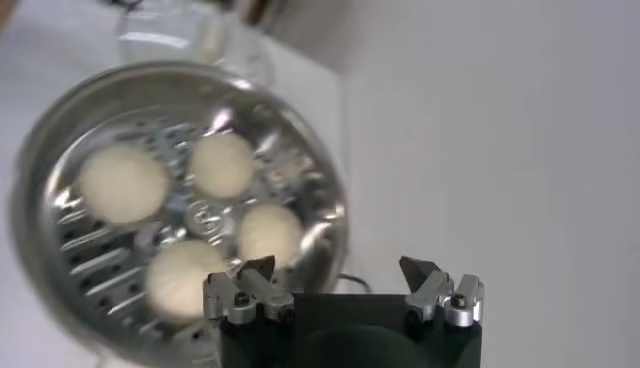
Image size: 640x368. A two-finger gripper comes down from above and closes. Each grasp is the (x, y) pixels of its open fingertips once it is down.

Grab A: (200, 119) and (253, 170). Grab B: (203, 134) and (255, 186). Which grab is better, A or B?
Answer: B

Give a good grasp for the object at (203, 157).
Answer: [[185, 145], [252, 189]]

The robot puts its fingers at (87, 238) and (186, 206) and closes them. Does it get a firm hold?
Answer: No

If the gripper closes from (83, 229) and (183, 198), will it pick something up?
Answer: No

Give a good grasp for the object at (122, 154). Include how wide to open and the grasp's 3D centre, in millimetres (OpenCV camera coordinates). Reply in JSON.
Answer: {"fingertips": [[69, 190], [172, 182]], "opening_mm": 86, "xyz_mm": [-191, 0, 313]}

